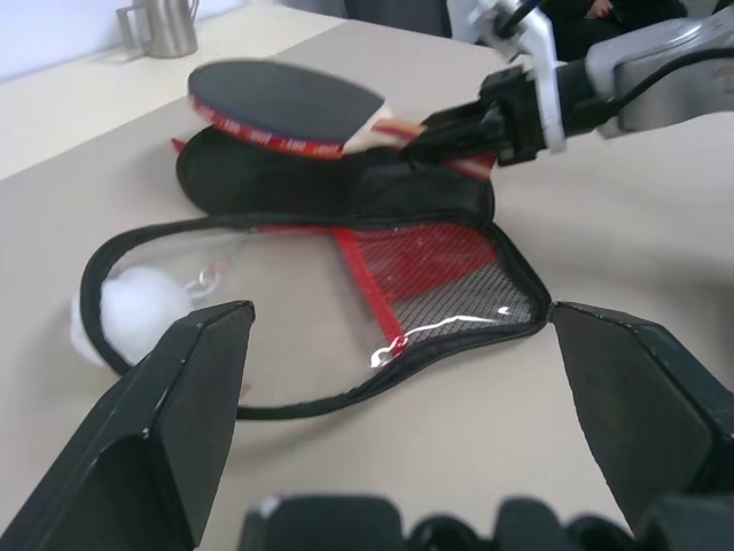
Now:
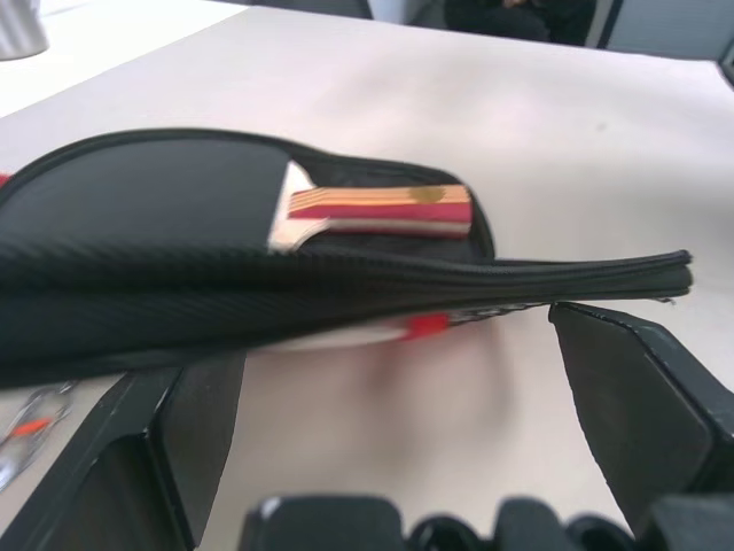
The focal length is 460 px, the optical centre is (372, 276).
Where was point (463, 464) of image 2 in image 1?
[451, 323]
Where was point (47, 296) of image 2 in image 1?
moved
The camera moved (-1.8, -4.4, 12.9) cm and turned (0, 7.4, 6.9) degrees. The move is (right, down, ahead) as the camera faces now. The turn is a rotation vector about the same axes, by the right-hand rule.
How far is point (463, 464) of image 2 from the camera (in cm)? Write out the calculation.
In image 1: (451, 323)
Lens distortion: small
With the camera's turn undone = (451, 323) rotated by (0, -7.4, -6.9) degrees = (396, 316)
Disparity in y = 316 - 464 = -148 px
Pixels from centre = 316 - 276 = 40 px
Depth = (focal length * move down - pixels from centre * move ahead) / disparity = (460 * (-4.4) - 40 * 12.9) / (-148) = (-2024 - 516) / (-148) = -2540 / (-148) = 17.2 cm
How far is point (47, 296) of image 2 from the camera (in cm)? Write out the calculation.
In image 1: it moved, so can't triangulate
Depth ~ 6.3 cm
